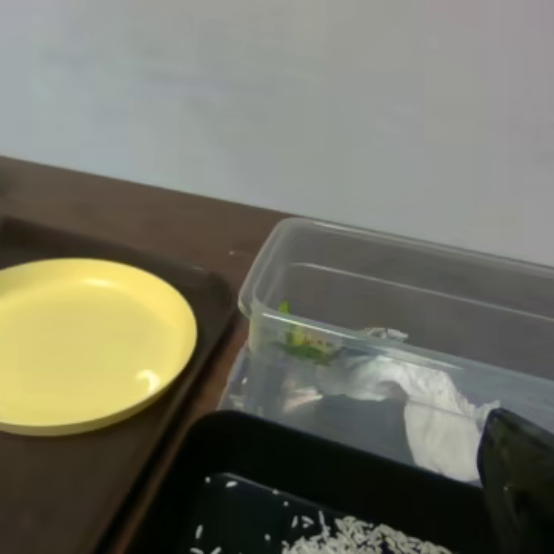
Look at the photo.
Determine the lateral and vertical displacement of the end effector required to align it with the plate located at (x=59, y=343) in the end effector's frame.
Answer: 121 mm to the left; 125 mm down.
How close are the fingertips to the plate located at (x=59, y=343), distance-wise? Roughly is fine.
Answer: 294 mm.
